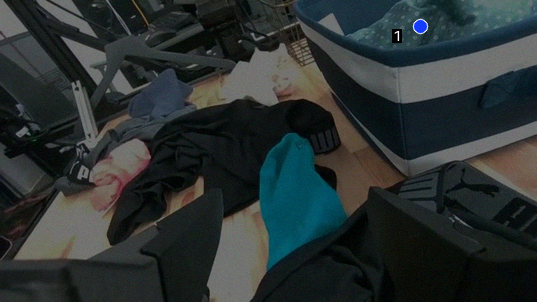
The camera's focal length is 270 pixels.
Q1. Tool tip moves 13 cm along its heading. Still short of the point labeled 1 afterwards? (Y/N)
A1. Y.

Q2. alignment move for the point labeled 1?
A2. Right 12 cm, up 8 cm.

